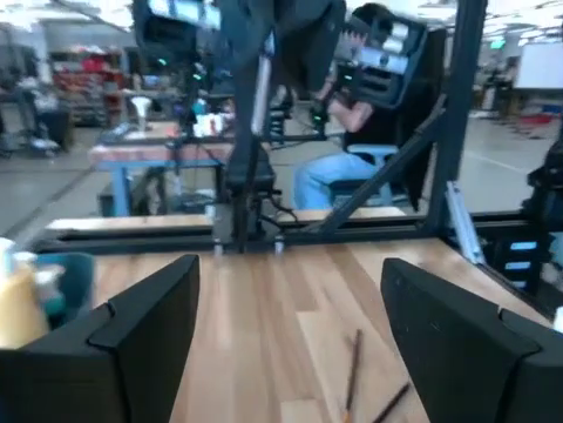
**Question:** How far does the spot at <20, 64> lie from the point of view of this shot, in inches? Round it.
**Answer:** I'd estimate 176 in.

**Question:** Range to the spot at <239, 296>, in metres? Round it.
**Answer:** It's about 0.53 m away.

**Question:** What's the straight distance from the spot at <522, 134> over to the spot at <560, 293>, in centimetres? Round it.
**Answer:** About 285 cm, straight-line.

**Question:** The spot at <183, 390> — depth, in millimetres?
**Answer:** The depth is 369 mm.

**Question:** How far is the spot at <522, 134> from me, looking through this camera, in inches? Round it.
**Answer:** That's 170 in.

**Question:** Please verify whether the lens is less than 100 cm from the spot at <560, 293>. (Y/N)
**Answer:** N.

